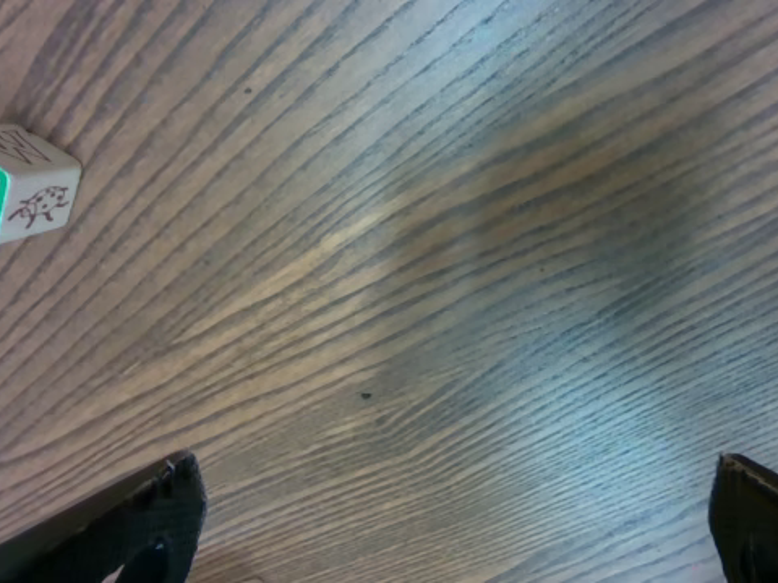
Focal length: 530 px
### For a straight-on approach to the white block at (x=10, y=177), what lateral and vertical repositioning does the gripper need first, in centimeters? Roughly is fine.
Left: 15 cm / up: 3 cm

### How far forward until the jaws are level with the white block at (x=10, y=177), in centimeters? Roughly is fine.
Approximately 10 cm

